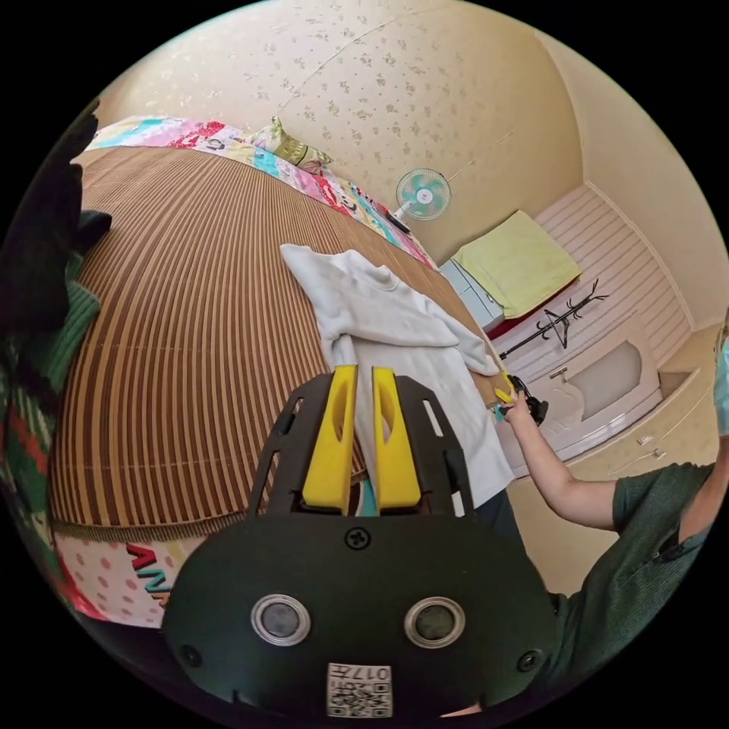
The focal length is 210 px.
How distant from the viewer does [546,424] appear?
2.084m

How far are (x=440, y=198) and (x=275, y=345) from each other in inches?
74.14

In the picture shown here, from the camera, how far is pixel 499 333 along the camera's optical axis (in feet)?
8.490

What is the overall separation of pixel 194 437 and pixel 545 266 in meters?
3.161

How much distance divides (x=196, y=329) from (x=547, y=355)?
3.157 metres

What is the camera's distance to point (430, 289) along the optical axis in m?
1.019

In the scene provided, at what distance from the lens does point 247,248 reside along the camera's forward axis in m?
0.338

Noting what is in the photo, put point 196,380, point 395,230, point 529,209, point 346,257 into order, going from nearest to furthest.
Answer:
1. point 196,380
2. point 346,257
3. point 395,230
4. point 529,209

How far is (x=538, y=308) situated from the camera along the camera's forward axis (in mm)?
2140

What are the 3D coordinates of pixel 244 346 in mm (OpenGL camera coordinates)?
(-163, 33, -259)

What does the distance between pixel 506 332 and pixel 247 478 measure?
125.01 inches

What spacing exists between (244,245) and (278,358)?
0.260 meters

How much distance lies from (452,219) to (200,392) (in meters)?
2.782

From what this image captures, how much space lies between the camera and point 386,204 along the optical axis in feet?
5.511

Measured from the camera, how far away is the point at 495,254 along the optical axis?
2.174 meters

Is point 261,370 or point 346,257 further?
point 346,257

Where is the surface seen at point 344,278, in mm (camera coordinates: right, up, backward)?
(-51, 210, -456)

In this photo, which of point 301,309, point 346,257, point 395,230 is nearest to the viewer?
point 301,309

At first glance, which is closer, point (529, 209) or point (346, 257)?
point (346, 257)

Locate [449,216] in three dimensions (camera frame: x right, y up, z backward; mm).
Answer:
(934, 1756, -1960)

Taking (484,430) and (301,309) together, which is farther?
(484,430)

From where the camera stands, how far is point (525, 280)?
2.021m

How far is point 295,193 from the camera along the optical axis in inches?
25.39
